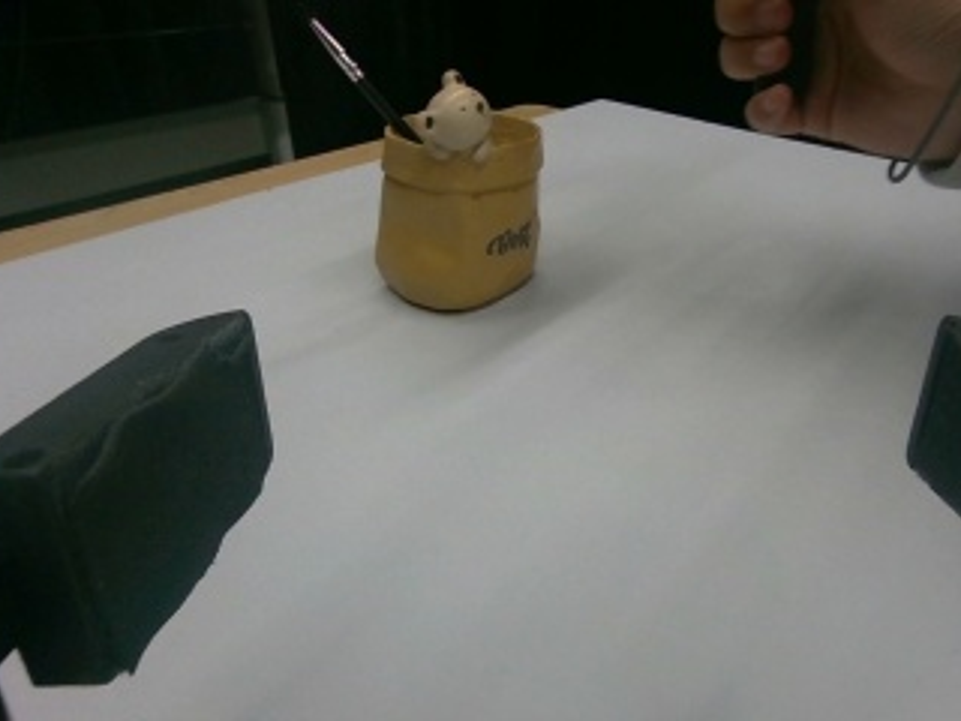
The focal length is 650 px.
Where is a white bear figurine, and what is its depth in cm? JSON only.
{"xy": [451, 124], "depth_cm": 26.5}
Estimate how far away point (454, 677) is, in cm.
16.6
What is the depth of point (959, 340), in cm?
7.3
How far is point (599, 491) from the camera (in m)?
0.225
